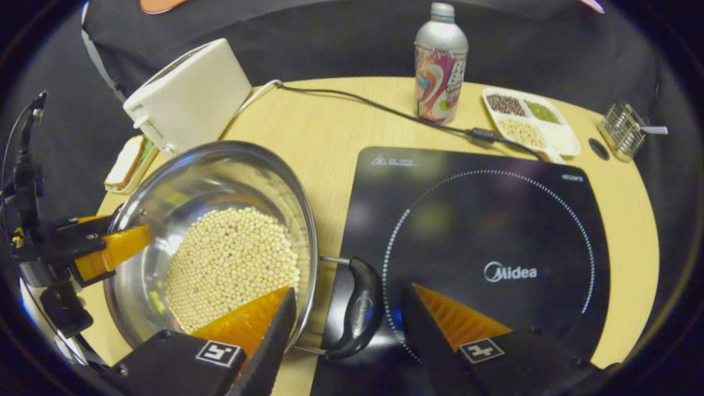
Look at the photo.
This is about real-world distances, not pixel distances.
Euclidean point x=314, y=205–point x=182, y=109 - 25 centimeters
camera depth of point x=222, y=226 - 22 centimeters
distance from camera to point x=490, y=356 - 6 centimeters
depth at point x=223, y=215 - 23 centimeters
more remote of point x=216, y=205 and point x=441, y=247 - Point x=216, y=205
